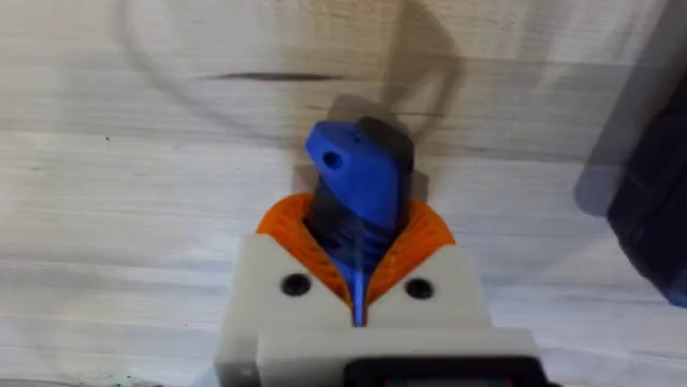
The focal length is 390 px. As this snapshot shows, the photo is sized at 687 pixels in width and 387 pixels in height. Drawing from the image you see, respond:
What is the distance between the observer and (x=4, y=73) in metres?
0.18

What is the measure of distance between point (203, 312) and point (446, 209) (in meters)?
0.17

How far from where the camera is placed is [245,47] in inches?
6.64

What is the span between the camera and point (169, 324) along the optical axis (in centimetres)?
27.1

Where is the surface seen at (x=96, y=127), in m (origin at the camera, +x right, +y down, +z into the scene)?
(-0.124, -0.030, 0.193)

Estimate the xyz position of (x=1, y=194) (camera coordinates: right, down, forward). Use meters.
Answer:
(-0.192, 0.003, 0.218)

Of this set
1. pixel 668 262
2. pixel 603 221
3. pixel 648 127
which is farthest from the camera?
pixel 603 221

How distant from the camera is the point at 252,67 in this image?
173 mm

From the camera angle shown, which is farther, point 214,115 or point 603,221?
point 603,221

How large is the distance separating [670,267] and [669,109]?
2.63 inches

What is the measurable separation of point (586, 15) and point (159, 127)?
193mm

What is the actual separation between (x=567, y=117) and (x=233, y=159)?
0.522 ft

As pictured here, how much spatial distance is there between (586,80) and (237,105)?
154 mm

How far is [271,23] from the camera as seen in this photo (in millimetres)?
163

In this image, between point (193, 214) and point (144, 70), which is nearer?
point (144, 70)

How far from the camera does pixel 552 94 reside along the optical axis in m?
0.17

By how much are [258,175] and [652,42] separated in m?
0.18

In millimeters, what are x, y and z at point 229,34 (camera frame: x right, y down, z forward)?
(-50, -65, 166)

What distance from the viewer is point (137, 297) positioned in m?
0.26

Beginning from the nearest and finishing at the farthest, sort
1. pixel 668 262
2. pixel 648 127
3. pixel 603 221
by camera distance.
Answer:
pixel 668 262 → pixel 648 127 → pixel 603 221

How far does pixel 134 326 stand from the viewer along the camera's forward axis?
274 mm

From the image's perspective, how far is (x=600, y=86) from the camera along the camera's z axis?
0.17 m

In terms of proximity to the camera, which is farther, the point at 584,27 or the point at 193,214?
the point at 193,214
